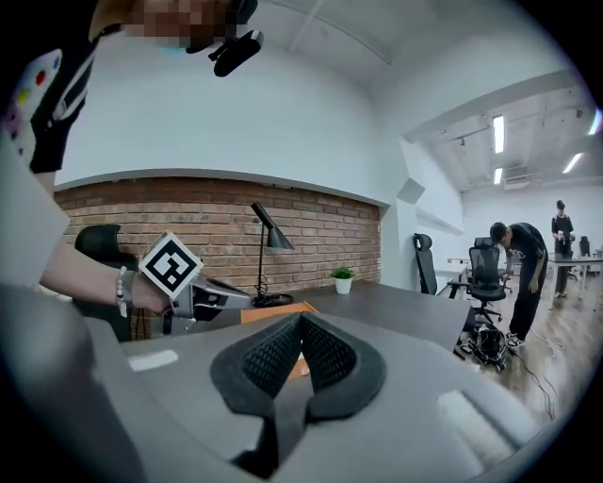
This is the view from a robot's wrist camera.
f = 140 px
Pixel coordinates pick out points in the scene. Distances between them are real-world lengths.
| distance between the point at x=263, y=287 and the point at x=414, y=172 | 160.2 centimeters |
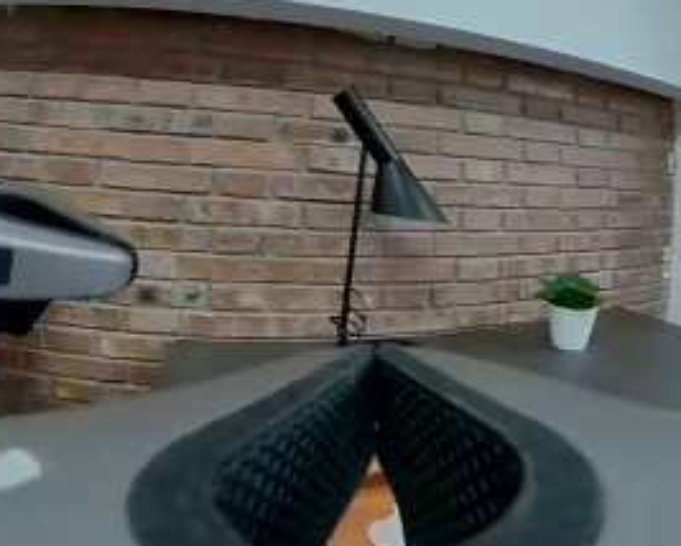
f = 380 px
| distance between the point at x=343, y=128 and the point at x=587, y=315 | 67.2 centimeters |
